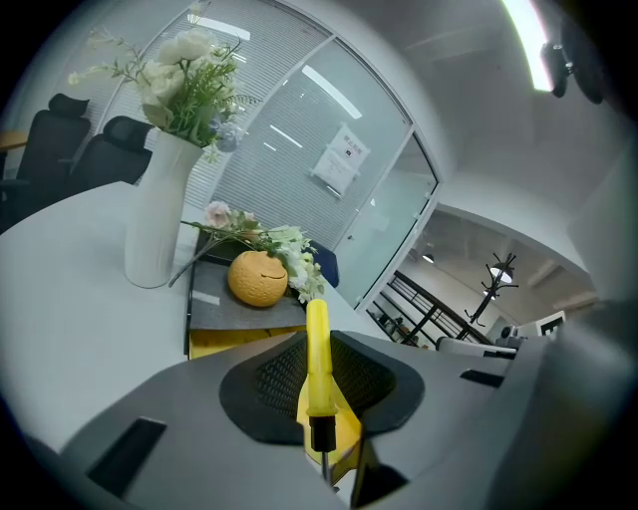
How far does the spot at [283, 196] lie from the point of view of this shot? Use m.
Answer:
1.012 m.
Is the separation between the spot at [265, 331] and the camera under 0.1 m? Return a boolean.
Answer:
False
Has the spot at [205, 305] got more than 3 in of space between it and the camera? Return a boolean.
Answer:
True
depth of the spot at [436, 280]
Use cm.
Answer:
420.6 cm.
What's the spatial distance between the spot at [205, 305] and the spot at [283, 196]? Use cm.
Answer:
98.5 cm.
